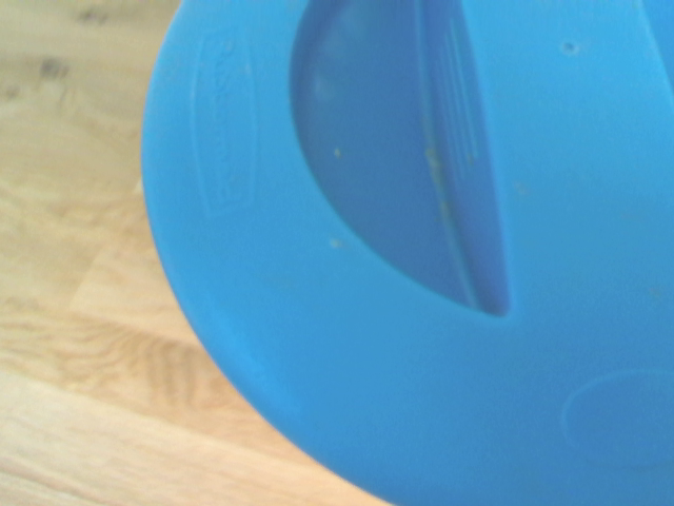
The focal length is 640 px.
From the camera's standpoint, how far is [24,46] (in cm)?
51.3

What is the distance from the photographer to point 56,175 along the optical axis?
45.7 centimetres

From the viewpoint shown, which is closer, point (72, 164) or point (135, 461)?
point (135, 461)

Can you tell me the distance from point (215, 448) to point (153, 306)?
0.100 m

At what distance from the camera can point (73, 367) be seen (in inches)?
15.38

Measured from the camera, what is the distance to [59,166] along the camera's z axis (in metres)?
0.460

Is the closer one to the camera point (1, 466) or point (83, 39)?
point (1, 466)

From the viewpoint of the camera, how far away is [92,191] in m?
0.451

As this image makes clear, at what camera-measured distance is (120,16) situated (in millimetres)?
532

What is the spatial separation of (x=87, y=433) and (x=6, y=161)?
0.212 m

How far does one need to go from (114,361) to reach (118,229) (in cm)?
9.4

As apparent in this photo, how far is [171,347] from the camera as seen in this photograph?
1.303 ft

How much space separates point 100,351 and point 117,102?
0.199 m

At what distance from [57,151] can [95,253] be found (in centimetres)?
9.3

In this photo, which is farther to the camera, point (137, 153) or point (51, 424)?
point (137, 153)

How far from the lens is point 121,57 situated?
511mm

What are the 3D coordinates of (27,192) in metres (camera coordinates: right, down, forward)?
(-0.216, -0.038, 0.450)

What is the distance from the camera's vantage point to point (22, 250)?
428mm

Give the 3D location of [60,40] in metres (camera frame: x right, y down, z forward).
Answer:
(-0.223, -0.166, 0.517)

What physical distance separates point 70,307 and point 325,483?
195mm

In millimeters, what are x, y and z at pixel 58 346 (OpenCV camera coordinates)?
(-172, 61, 397)
